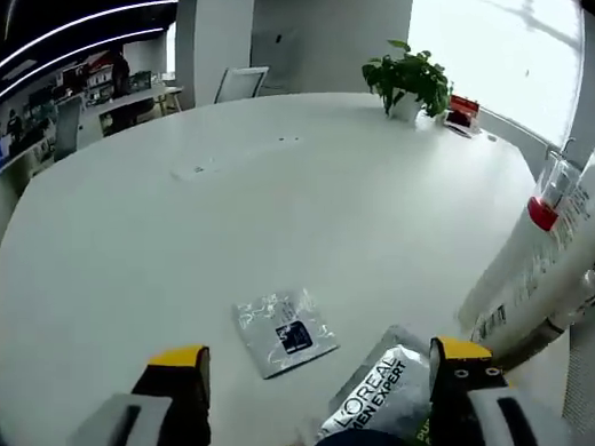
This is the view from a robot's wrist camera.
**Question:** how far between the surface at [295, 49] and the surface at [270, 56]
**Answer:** The actual distance between the surface at [295, 49] and the surface at [270, 56] is close to 0.459 meters.

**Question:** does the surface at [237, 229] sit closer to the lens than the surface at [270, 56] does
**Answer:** yes

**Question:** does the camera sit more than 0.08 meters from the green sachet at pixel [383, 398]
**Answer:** yes

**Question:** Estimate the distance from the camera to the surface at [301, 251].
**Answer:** Relative to the camera, the surface at [301, 251] sits at a depth of 0.241 meters.

